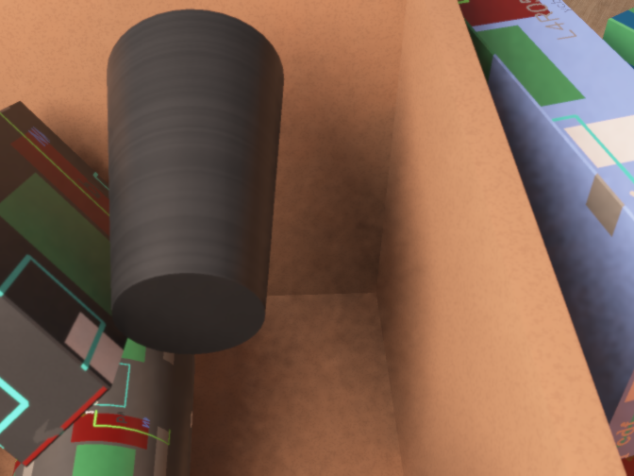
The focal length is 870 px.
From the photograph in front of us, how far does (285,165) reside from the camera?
45.9cm

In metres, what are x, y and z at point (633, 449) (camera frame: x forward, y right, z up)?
(0.374, 0.134, -0.090)

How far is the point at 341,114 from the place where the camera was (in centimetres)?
43.8

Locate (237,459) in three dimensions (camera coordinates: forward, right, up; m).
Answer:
(0.446, -0.041, -0.113)

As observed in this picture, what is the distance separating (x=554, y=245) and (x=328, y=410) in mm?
166

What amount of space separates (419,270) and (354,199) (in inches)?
4.15

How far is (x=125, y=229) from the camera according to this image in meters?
0.29

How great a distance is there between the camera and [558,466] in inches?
8.11

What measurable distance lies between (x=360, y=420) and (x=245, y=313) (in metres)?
0.19

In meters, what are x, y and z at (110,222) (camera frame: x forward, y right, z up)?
(0.304, -0.072, 0.005)

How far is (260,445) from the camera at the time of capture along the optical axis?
17.83 inches

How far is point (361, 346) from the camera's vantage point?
19.76 inches

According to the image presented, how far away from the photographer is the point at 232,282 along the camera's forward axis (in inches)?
10.91

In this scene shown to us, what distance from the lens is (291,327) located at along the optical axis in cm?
51.1

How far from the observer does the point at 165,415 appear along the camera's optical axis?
388 mm
